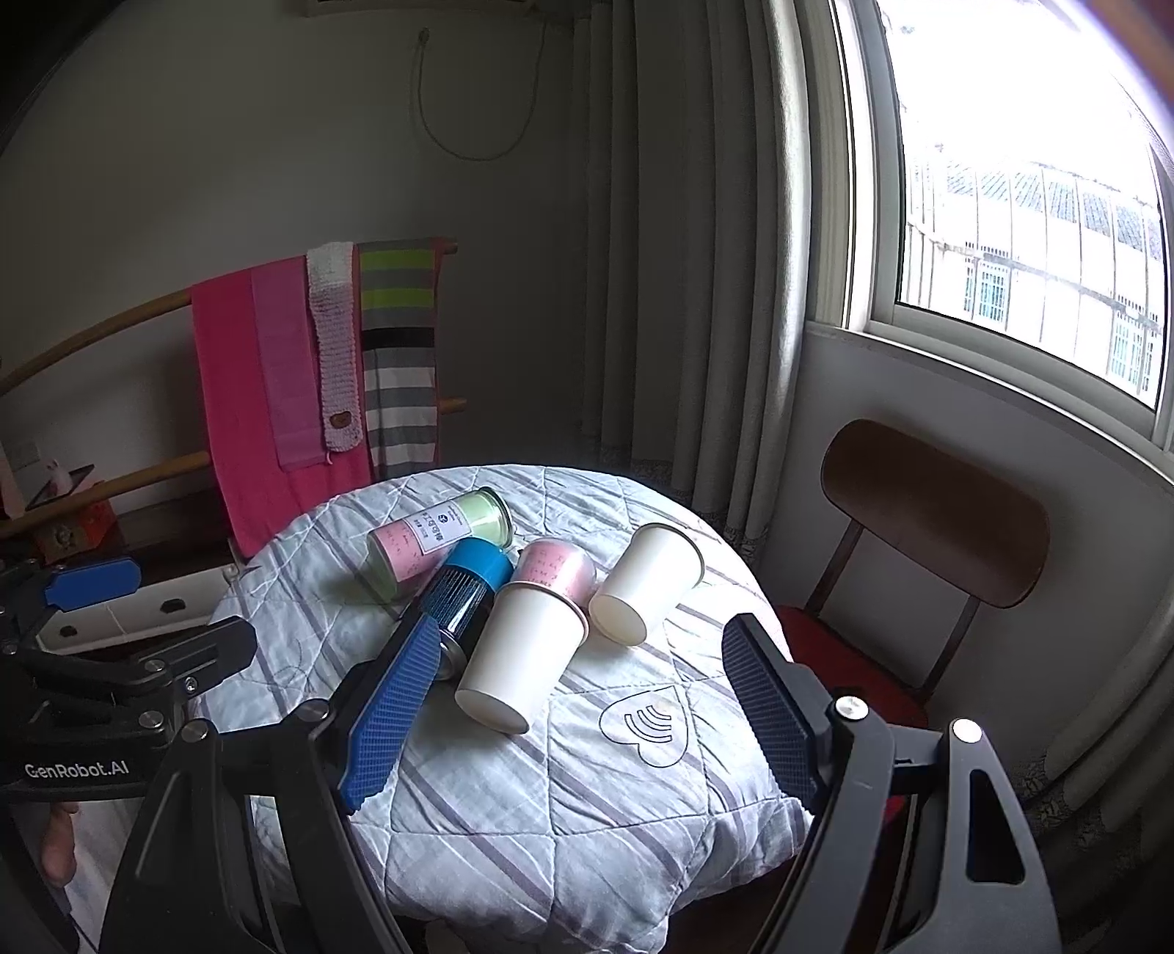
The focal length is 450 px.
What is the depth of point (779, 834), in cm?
25.1
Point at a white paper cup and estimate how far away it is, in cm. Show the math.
Pixel: (662, 564)
Edge pixels: (613, 640), (683, 532)
Span in the image = sqrt((683 - 613)^2 + (640 - 532)^2) = 129 px
Real span ≈ 10.3 cm
Depth = focal length * real span / span in the image = 450 * 10.3 / 129 = 35.9 cm
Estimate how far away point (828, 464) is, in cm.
70.8
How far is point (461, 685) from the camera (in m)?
0.254
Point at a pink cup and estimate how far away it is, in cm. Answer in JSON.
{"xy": [552, 564], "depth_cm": 34.9}
